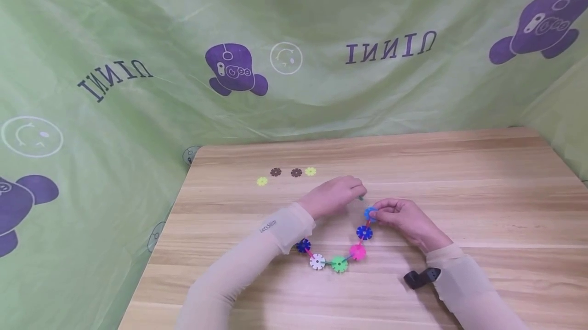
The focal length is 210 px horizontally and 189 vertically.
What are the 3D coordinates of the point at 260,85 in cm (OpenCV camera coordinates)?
(-8.2, -20.9, 50.7)

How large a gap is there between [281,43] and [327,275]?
548mm

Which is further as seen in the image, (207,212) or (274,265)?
(207,212)

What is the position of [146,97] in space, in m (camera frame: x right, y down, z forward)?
(-0.378, -0.193, 0.545)

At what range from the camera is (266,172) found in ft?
2.074

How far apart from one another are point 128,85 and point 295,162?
1.546 ft

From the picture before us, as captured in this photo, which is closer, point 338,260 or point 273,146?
point 338,260

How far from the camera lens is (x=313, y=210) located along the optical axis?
1.328 ft

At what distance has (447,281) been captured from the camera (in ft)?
1.119

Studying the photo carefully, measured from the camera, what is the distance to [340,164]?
24.21 inches

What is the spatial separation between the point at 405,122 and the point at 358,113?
0.491 feet

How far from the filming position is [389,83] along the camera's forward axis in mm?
520

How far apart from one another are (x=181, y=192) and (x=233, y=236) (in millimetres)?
231

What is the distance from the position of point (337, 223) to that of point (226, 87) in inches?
17.70

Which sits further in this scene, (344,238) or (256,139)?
(256,139)

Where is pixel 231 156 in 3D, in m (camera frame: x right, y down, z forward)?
(-0.205, -0.030, 0.692)

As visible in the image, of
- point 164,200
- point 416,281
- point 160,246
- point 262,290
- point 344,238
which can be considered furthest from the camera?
point 164,200

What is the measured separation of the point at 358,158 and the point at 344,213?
0.192m

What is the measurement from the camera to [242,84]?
504mm

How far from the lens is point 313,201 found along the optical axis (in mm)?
414

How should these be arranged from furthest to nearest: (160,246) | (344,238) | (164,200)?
1. (164,200)
2. (160,246)
3. (344,238)

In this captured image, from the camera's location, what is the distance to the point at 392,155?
23.74 inches

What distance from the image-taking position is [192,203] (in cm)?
60.5
